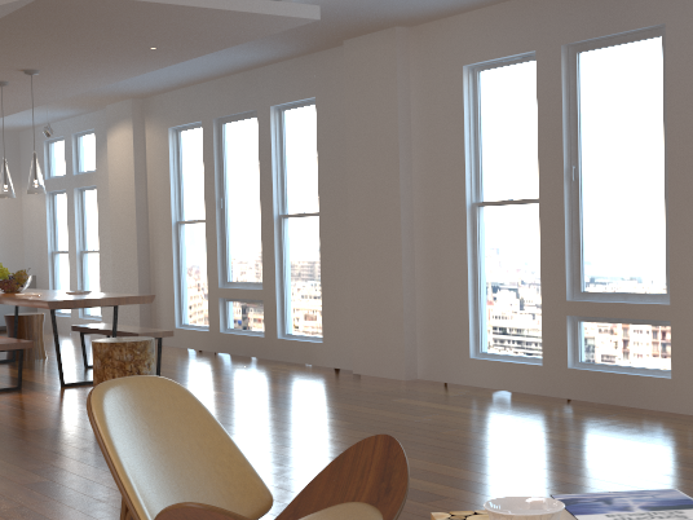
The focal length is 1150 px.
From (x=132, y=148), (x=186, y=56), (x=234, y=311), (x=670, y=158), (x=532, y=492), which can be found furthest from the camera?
(x=132, y=148)

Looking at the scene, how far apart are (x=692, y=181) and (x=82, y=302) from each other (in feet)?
15.1

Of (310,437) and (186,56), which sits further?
(186,56)

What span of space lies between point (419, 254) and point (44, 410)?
301cm

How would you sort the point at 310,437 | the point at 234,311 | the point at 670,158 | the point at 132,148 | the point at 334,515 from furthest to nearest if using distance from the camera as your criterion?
the point at 132,148
the point at 234,311
the point at 670,158
the point at 310,437
the point at 334,515

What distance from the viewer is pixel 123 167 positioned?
1286 cm

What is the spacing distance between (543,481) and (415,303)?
3869mm

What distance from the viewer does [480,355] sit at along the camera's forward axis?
8.38m

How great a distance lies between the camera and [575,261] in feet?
24.9

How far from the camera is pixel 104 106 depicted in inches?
523

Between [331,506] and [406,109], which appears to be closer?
[331,506]

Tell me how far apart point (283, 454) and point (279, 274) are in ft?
15.6

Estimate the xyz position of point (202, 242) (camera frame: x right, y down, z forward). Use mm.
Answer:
(-1487, -178, 11844)

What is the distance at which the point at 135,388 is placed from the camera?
3.20 metres

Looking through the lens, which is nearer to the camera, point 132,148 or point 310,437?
point 310,437

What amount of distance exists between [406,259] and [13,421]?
3.17 meters

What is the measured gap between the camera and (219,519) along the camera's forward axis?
8.28 feet

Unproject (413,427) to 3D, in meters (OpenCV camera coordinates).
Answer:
(0.39, 0.97, 6.64)

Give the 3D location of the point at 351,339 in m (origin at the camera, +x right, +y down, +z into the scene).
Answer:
(0.04, 0.67, 9.60)

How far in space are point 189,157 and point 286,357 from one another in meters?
2.79

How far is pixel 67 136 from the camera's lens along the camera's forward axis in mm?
14471

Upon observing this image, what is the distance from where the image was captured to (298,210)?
34.2ft

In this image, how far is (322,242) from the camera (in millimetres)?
9903
